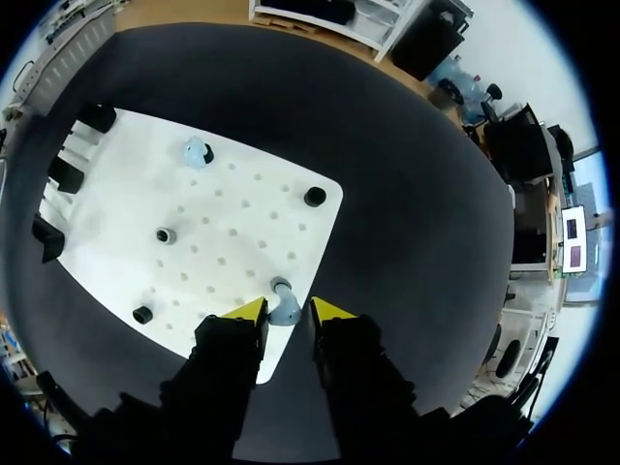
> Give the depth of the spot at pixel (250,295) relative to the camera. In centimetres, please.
12.4 cm
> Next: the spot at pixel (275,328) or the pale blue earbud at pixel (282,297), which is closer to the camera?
the pale blue earbud at pixel (282,297)
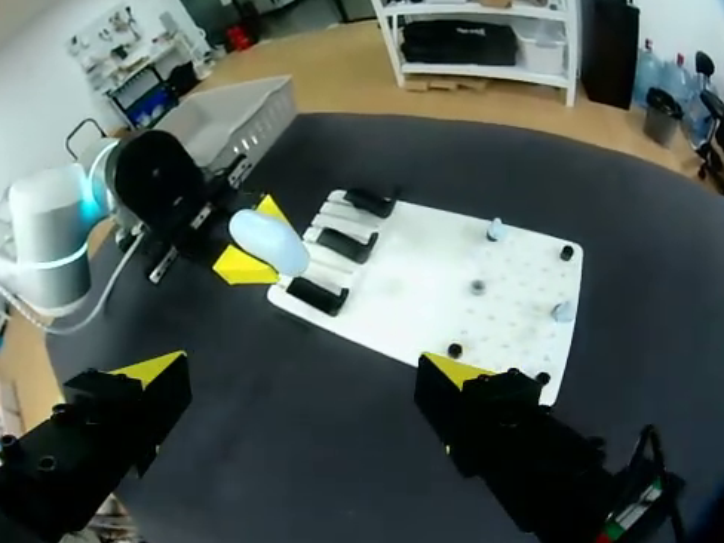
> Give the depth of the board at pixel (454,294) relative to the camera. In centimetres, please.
27.5 cm
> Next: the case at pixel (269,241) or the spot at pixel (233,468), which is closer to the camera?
the case at pixel (269,241)
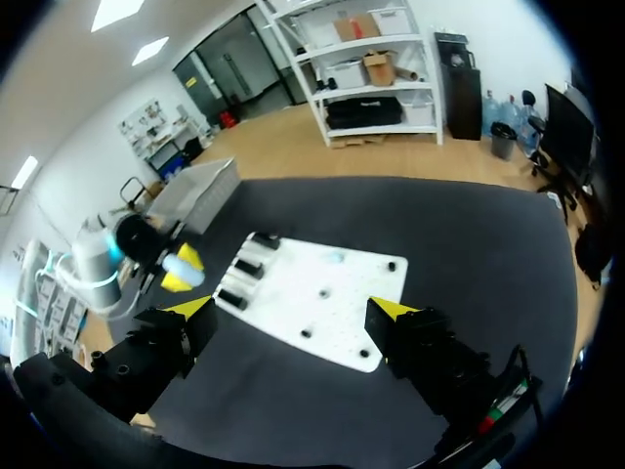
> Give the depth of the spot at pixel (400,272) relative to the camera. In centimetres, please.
25.1 cm
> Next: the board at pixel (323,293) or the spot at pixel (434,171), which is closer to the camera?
the board at pixel (323,293)
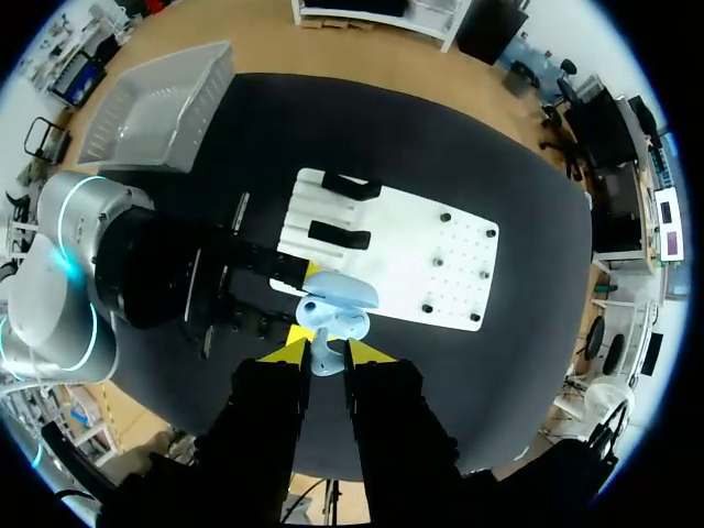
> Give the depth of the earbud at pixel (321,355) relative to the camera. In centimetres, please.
9.7 cm
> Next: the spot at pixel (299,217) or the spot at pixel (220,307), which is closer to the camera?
the spot at pixel (220,307)
